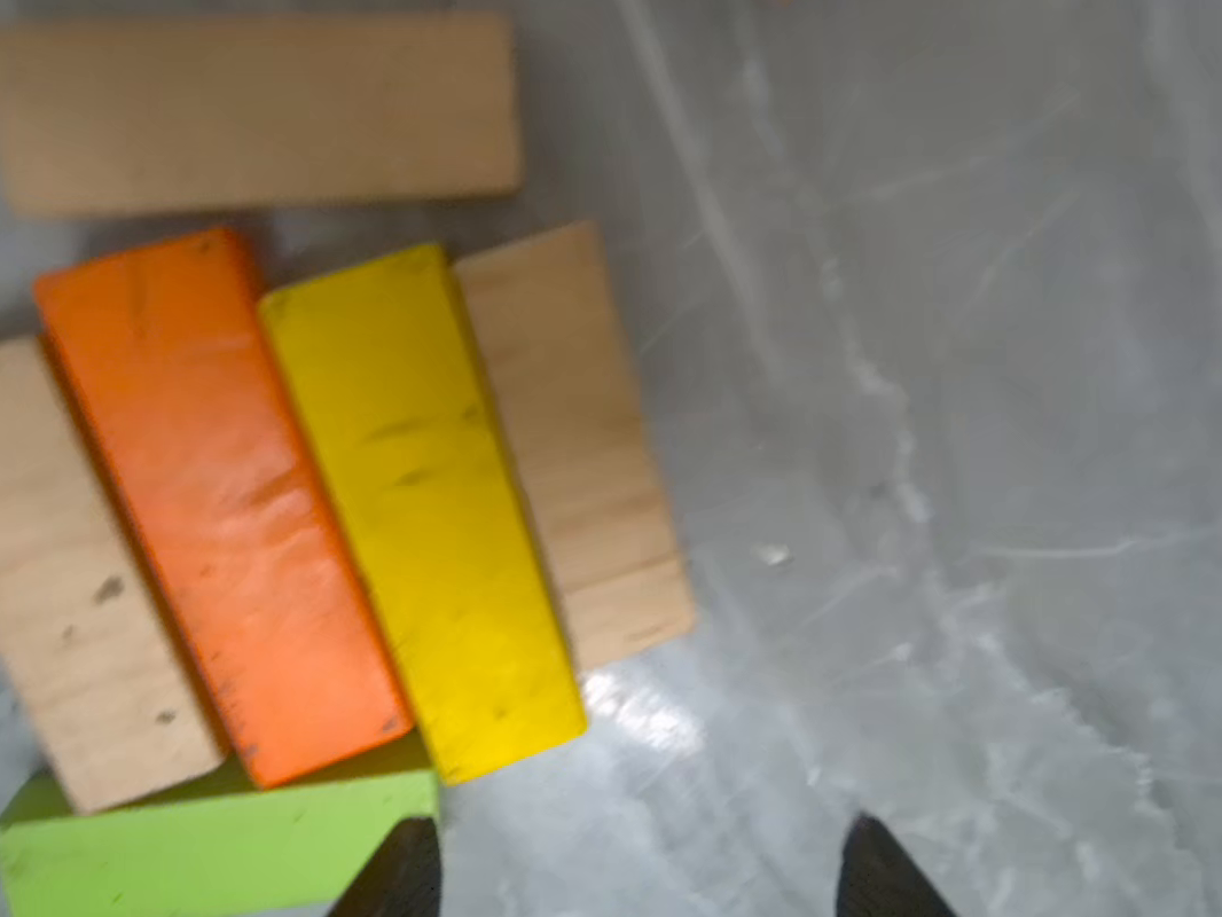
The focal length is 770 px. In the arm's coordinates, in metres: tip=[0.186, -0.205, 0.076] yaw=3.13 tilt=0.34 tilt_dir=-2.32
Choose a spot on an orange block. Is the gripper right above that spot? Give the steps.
Orange block: at (162, 351)
Spot straight below the gripper: (570, 651)
Gap right in the picture ≈ -0.063 m
Gap up in the picture ≈ 0.054 m
Picture right, in the arm's axes = (cos(yaw), sin(yaw)) = (cos(3.13), sin(3.13)) = (-1.000, 0.012)
Picture up, in the arm's axes = (-sin(yaw), cos(yaw)) = (-0.012, -1.000)
Move = gap right × picture right + gap up × picture up = -0.063 × (-1.000, 0.012) + 0.054 × (-0.012, -1.000) = (0.062, -0.055) m
Target = tip + move = (0.186, -0.205) + (0.062, -0.055) = (0.248, -0.260) m
Length of the move = √(0.062² + (-0.055)²) = 0.083 m
Lined up (within 0.02 m)? 0.083 ≥ 0.02, so no
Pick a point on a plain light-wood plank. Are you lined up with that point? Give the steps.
Plain light-wood plank: at (537, 284)
Spot straight below the gripper: (570, 651)
Gap right in the picture ≈ -0.004 m
Gap up in the picture ≈ 0.064 m
Picture right, in the arm's axes = (cos(yaw), sin(yaw)) = (cos(3.13), sin(3.13)) = (-1.000, 0.012)
Picture up, in the arm's axes = (-sin(yaw), cos(yaw)) = (-0.012, -1.000)
Move = gap right × picture right + gap up × picture up = -0.004 × (-1.000, 0.012) + 0.064 × (-0.012, -1.000) = (0.003, -0.064) m
Target = tip + move = (0.186, -0.205) + (0.003, -0.064) = (0.189, -0.269) m
Length of the move = √(0.003² + (-0.064)²) = 0.064 m
Lined up (within 0.02 m)? 0.064 ≥ 0.02, so no
